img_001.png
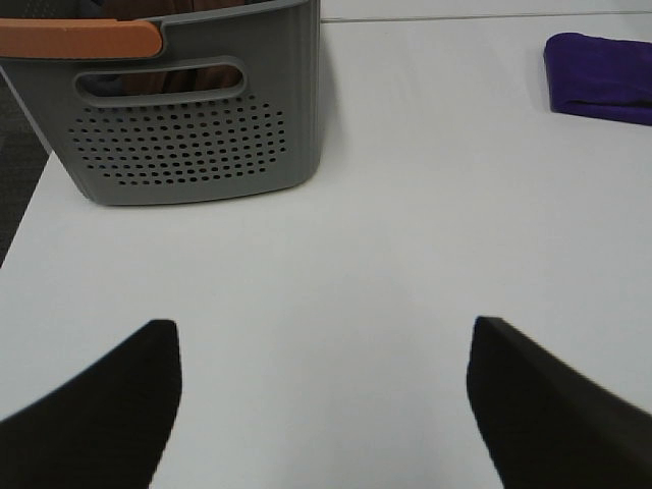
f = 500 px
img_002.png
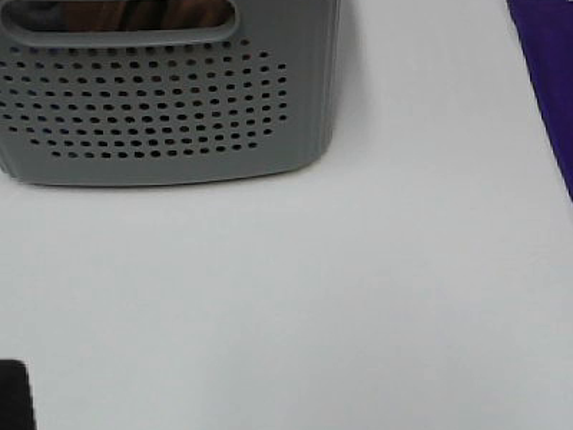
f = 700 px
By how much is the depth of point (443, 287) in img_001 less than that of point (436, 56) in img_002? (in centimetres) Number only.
15.6
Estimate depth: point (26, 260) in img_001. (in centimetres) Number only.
43.9
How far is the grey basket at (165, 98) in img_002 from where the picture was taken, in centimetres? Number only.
41.5
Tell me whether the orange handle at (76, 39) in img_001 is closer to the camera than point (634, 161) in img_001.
Yes
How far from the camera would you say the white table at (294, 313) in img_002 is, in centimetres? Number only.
41.9
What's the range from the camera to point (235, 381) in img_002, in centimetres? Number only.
39.1
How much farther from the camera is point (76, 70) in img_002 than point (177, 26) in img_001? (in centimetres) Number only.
6.8
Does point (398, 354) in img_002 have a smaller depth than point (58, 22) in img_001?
No
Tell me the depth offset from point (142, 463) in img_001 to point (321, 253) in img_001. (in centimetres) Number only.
34.4
